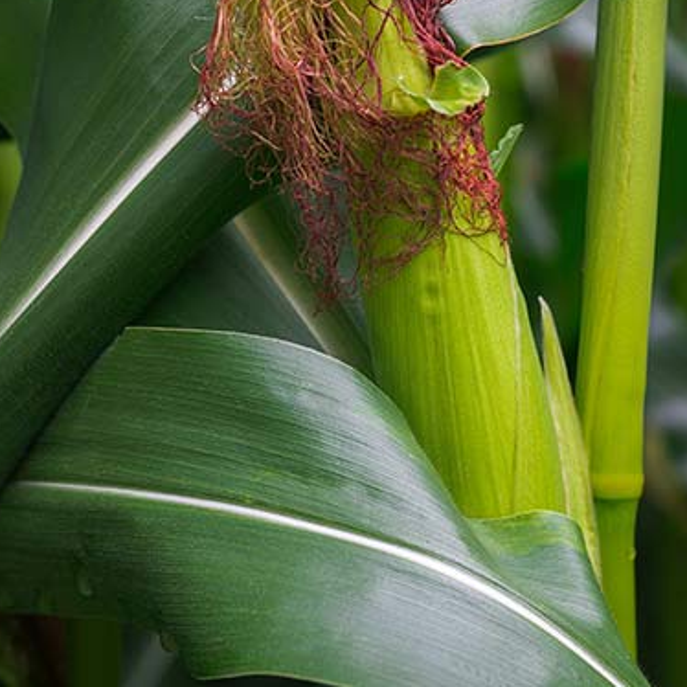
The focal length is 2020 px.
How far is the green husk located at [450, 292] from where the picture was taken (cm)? 63.8 centimeters.
